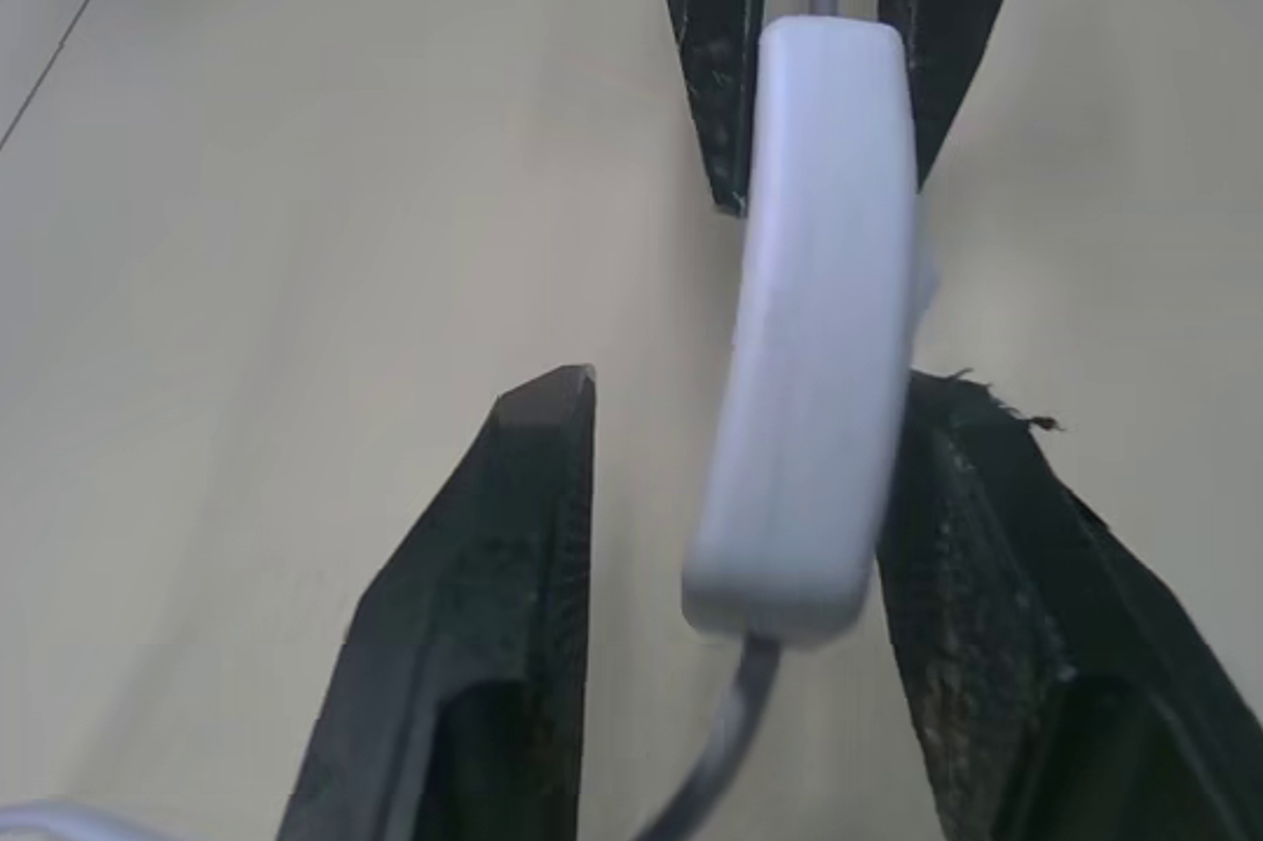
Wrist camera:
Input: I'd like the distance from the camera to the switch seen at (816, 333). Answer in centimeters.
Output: Around 7.2 centimeters
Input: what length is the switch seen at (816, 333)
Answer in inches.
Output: Around 2.1 inches
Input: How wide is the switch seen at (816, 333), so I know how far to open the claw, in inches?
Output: Around 0.5 inches
